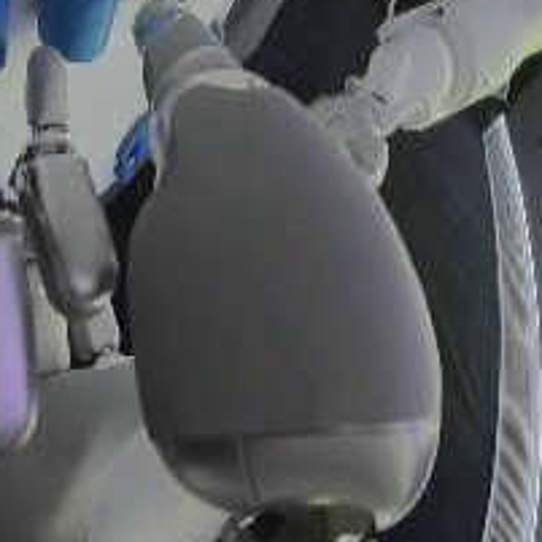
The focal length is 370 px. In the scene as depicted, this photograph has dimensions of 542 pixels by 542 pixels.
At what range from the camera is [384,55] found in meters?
0.435

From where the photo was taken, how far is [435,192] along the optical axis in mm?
2069

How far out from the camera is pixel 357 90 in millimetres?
460

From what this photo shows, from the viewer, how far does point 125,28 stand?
18.7cm

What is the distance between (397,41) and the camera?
0.431 meters

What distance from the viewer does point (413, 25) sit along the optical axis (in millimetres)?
428

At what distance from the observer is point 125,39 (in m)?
0.199

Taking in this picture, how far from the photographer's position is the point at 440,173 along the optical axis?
2.066 m

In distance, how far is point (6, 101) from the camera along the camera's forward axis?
13.0 cm
